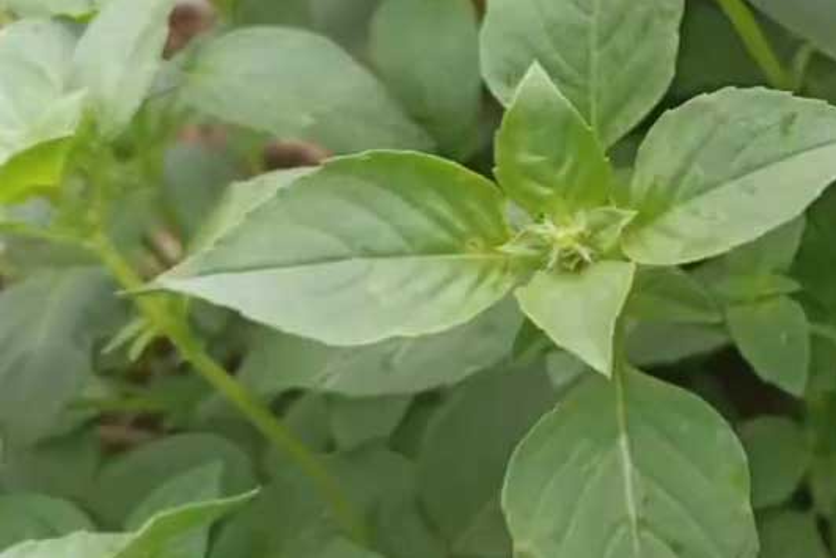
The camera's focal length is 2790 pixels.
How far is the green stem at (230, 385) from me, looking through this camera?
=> 385mm
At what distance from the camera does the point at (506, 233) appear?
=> 346mm
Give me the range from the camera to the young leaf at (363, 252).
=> 330mm
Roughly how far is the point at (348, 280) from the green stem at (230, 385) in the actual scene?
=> 64mm
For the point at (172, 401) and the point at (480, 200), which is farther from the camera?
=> the point at (172, 401)
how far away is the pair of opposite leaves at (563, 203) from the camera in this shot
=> 345mm
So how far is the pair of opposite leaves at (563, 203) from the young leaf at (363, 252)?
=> 29mm
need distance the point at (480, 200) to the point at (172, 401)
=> 126mm
